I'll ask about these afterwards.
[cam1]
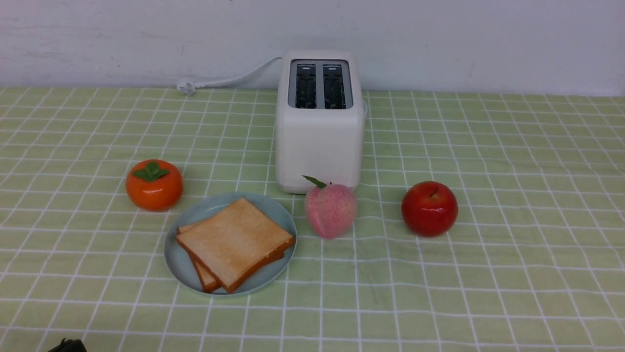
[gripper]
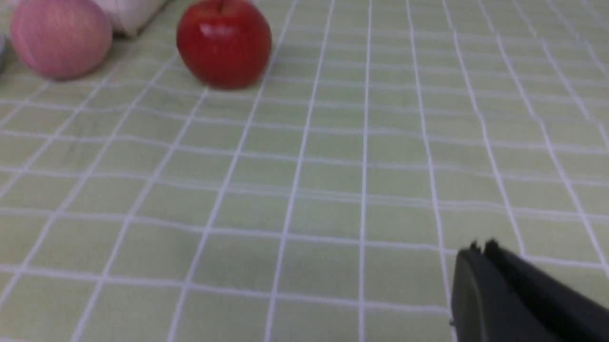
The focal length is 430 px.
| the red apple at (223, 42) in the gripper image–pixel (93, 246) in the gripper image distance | 18.5cm. |
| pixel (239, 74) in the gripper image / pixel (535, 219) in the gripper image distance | 25.3cm. |
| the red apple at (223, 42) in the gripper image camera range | 34.8cm. |
